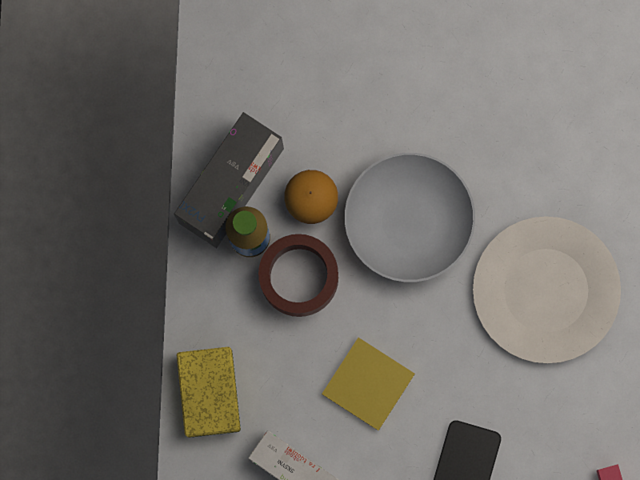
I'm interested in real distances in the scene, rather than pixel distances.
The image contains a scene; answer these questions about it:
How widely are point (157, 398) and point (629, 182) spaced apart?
1009mm

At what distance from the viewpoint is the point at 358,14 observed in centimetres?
335.8

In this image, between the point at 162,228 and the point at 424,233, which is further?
the point at 162,228

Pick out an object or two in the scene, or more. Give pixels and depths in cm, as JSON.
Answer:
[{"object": "bowl", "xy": [410, 217], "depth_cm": 331.8}, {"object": "bottle", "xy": [247, 231], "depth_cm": 317.7}]

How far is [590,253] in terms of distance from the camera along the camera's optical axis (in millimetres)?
3300

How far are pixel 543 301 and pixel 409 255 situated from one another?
187 millimetres

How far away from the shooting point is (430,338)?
330.1 centimetres

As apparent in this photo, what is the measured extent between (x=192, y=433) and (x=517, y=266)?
0.481 meters

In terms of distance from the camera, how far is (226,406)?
3257 millimetres

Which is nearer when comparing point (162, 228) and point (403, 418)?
point (403, 418)

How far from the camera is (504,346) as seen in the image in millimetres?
3283

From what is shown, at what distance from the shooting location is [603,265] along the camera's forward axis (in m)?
3.297

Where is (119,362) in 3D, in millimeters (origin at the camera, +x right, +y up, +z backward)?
(-321, -197, -4008)

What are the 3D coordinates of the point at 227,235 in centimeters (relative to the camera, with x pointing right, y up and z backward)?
(-11.9, 0.6, -322.0)

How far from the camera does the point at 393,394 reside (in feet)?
10.772

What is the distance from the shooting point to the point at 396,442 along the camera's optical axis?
3.284 m

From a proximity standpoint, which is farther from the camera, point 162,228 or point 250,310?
point 162,228

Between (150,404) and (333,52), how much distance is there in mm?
875
